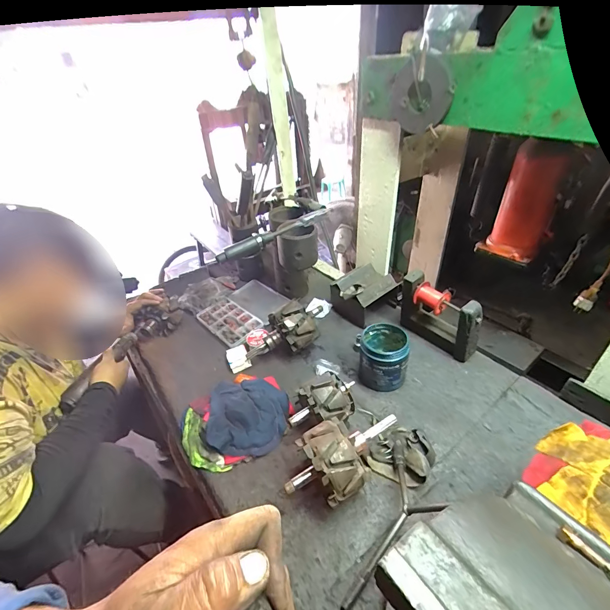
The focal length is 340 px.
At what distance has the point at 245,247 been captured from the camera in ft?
2.242

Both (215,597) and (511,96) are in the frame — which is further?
(511,96)

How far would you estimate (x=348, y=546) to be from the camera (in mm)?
461

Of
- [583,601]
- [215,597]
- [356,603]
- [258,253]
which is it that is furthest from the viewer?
[258,253]

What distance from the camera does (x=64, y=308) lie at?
72.6 centimetres

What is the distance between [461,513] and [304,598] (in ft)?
0.938

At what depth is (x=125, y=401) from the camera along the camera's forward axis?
1.191 metres

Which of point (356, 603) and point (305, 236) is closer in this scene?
point (356, 603)

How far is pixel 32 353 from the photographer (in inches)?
25.29

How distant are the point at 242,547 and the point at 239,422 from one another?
426 mm

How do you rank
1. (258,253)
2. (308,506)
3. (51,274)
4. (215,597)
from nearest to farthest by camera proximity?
(215,597)
(308,506)
(51,274)
(258,253)

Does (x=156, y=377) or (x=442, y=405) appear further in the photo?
(x=156, y=377)

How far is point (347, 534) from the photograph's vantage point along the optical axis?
18.55 inches

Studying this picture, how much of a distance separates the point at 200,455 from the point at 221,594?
44.6cm

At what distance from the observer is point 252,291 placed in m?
0.971

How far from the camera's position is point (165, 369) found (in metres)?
0.790

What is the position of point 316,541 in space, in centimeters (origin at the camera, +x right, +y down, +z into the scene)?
(1.6, 32.6, 46.7)

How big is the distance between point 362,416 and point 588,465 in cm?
33.1

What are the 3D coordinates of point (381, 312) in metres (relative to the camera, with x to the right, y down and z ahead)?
(0.192, 0.018, 0.850)

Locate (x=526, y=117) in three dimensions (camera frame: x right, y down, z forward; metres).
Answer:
(0.375, -0.317, 0.572)

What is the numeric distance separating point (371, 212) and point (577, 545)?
911 millimetres

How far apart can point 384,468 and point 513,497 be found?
244 mm

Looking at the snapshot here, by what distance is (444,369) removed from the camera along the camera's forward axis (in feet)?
2.325
